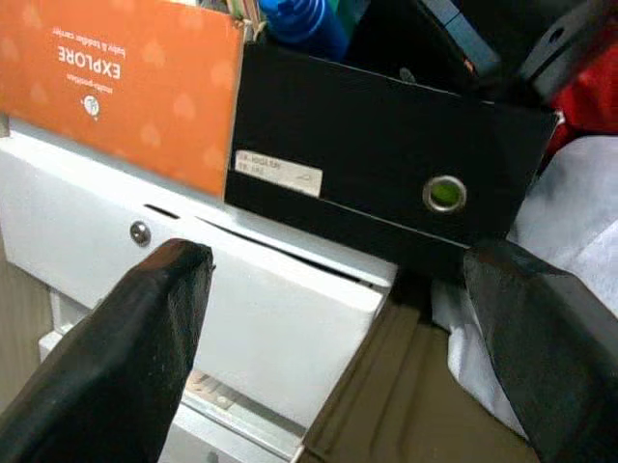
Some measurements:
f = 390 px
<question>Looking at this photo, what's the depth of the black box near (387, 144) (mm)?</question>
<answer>238 mm.</answer>
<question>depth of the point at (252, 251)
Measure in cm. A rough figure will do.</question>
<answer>Close to 30 cm.</answer>
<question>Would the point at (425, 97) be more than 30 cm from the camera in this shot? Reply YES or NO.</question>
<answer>NO</answer>
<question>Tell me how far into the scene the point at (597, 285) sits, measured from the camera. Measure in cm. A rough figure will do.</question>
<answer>That's 22 cm.</answer>
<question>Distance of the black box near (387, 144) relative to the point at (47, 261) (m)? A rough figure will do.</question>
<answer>I get 0.37 m.</answer>
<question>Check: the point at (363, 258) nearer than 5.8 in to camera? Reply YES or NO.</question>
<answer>NO</answer>
